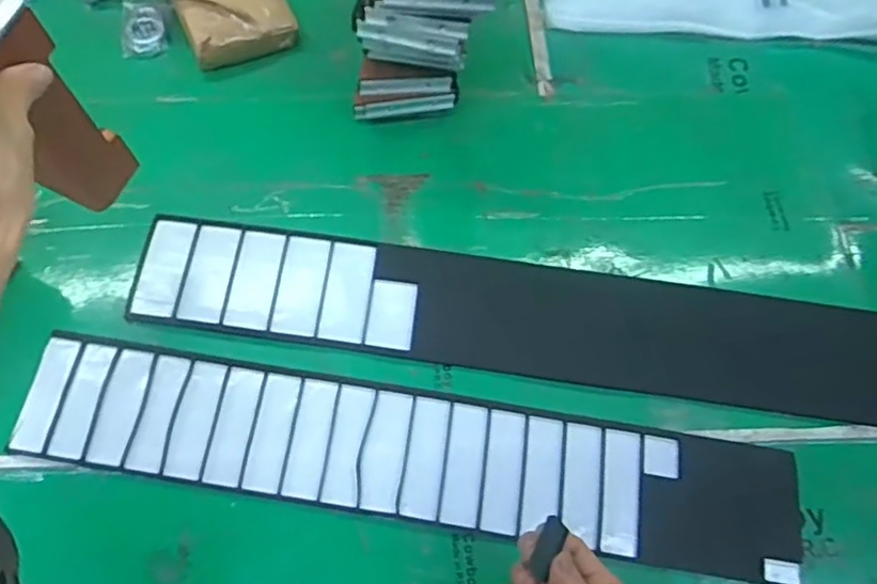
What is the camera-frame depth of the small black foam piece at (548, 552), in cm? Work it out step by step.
Opposite edges: (560, 517), (534, 579)
Physical size across the view ≈ 3.8 cm
Size in the image = √((560 − 534)² + (579 − 517)²) = 67 px
Focal length ≈ 680 px
Depth = focal length × physical size ÷ size in the image = 680 × 3.8 ÷ 67 = 38.6 cm
